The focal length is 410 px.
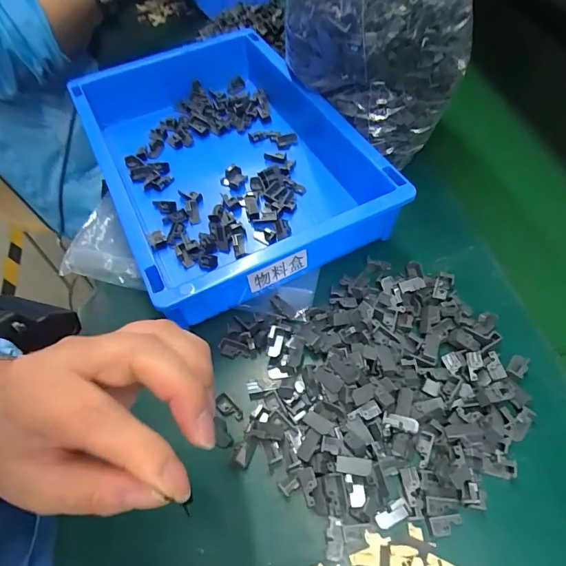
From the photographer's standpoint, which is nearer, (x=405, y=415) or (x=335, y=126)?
(x=405, y=415)

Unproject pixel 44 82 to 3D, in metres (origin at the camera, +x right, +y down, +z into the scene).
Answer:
(-0.315, -0.265, 0.535)

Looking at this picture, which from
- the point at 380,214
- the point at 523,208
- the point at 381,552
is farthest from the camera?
the point at 523,208

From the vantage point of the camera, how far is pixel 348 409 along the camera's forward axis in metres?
0.27

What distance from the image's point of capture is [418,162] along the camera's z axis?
2.948 feet

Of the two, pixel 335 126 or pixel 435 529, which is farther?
pixel 335 126

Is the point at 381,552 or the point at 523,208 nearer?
the point at 381,552

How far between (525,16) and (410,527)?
72.8cm

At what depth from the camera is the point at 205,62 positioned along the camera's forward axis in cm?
46.3

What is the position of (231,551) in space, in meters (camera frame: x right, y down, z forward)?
(-0.031, 0.163, 0.245)

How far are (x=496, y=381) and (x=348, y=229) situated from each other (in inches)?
5.79

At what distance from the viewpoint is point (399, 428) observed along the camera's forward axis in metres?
0.26

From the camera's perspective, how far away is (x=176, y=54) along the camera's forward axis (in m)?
0.44

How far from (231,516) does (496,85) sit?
2.696ft

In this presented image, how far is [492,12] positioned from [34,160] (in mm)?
736

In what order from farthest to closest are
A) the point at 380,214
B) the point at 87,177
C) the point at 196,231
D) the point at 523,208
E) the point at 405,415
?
the point at 523,208 > the point at 87,177 > the point at 196,231 > the point at 380,214 > the point at 405,415

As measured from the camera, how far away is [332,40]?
31.4 cm

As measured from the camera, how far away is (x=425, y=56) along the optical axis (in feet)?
1.08

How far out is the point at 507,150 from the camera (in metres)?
0.85

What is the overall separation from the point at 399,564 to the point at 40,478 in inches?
7.79

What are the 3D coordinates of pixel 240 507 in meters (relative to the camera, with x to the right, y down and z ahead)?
(-0.027, 0.143, 0.258)

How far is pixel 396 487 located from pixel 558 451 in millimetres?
110

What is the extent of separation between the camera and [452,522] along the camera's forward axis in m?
0.24
